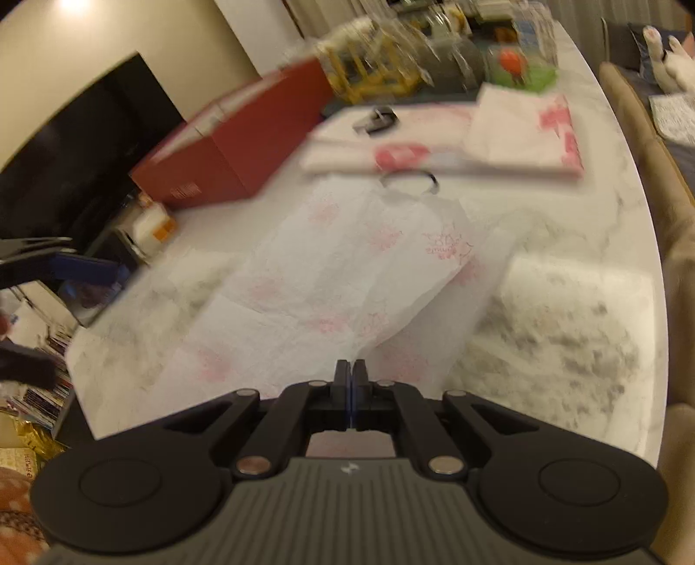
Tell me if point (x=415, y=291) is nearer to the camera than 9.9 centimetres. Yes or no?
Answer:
no
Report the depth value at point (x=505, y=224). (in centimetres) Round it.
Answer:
20 centimetres
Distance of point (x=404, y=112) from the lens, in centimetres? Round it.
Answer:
34 centimetres
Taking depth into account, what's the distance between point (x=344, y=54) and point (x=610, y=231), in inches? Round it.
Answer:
18 inches
